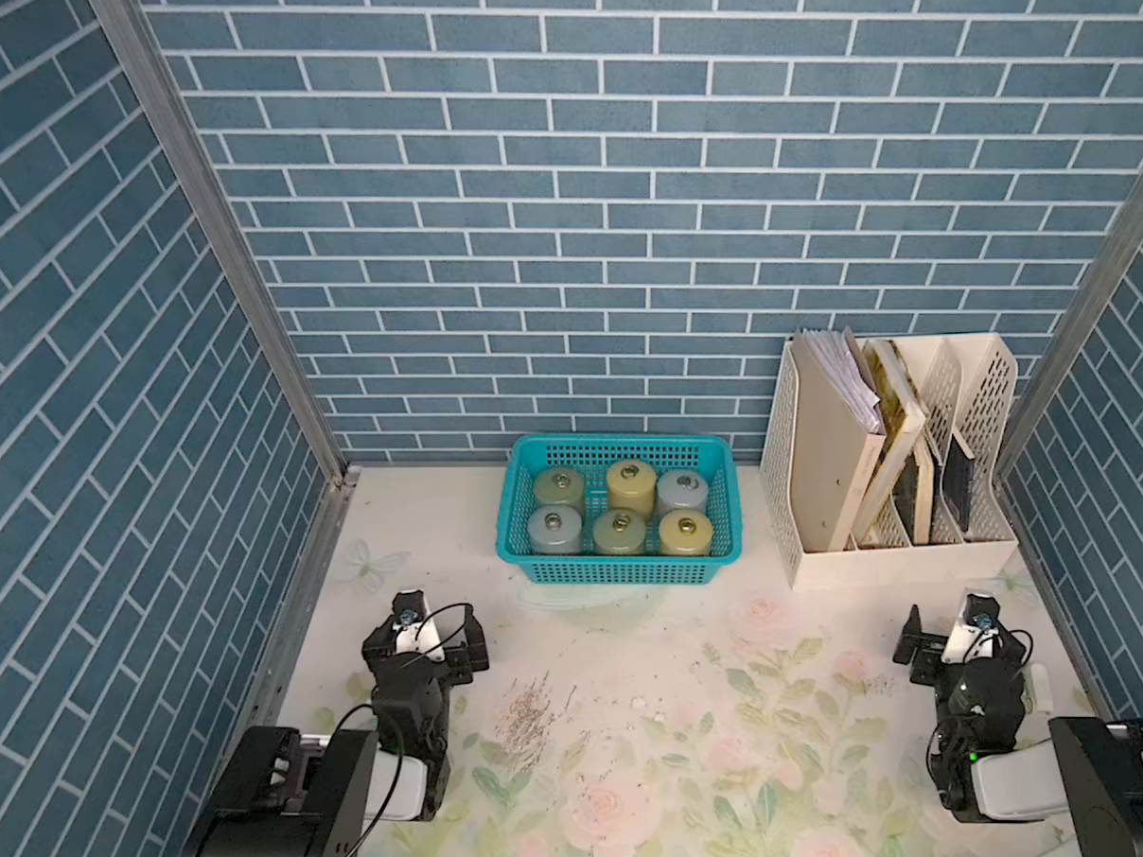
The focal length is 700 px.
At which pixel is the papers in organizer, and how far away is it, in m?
(835, 355), 0.963 m
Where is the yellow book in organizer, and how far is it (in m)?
(893, 416), 0.943 m
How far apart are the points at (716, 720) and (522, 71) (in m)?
0.828
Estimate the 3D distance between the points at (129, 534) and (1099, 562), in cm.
125.7
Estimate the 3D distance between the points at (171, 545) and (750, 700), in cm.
75.6
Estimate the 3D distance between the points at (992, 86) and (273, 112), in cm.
84.9
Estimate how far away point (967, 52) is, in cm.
78.8
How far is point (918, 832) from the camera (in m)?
0.848
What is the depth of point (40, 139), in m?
0.658
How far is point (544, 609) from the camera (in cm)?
105.1
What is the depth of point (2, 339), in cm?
61.1
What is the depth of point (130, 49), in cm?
75.6
